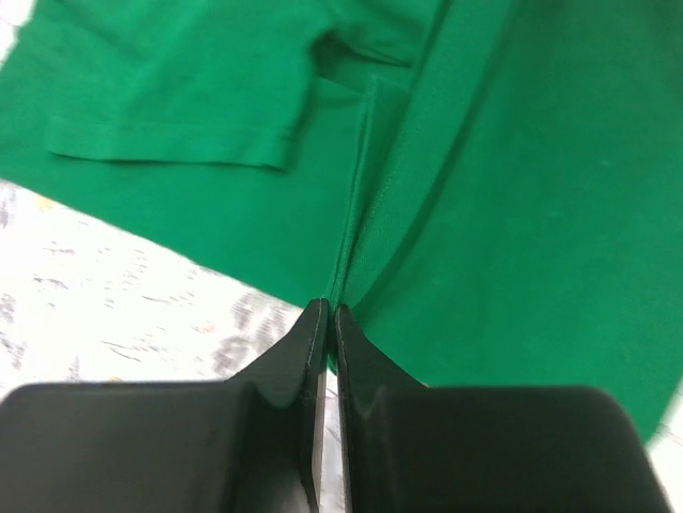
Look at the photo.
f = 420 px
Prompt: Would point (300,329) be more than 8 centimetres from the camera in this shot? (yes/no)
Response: Yes.

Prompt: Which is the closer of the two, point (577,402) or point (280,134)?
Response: Point (577,402).

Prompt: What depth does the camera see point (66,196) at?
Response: 25.9 centimetres.

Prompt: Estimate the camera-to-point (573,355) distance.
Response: 18.1 centimetres.

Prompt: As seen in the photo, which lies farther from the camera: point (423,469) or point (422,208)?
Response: Point (422,208).

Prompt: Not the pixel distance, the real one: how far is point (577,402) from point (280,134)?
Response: 21.4 centimetres.

